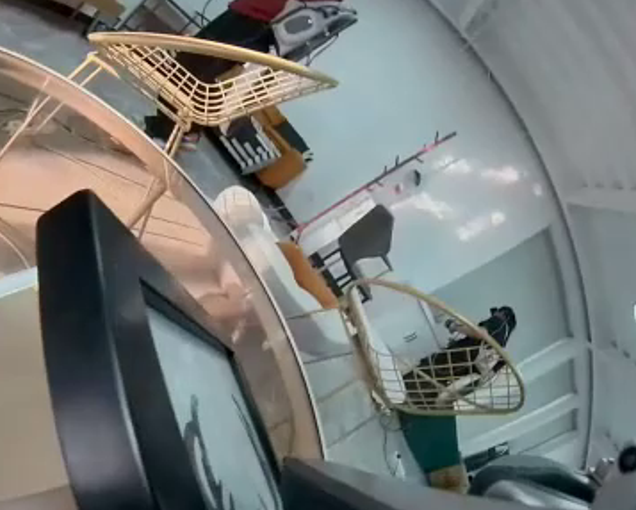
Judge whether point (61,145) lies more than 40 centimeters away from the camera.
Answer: yes
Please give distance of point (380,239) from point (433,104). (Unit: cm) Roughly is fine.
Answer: roughly 185 centimeters
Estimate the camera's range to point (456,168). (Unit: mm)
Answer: roughly 2817 millimeters
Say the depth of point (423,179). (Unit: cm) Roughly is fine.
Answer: roughly 286 centimeters
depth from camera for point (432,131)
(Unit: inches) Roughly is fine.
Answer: roughly 109 inches
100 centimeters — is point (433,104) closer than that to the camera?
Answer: no
